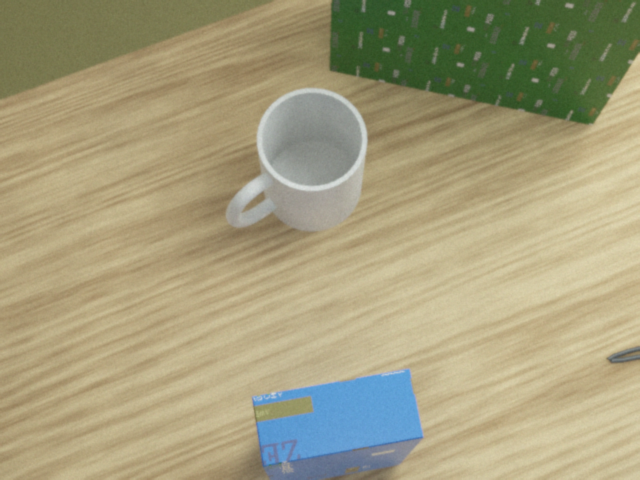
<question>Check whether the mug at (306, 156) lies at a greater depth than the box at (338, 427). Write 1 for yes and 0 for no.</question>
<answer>1</answer>
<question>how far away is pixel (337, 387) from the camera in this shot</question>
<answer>23.1 inches.</answer>
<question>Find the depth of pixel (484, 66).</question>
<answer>30.2 inches.</answer>
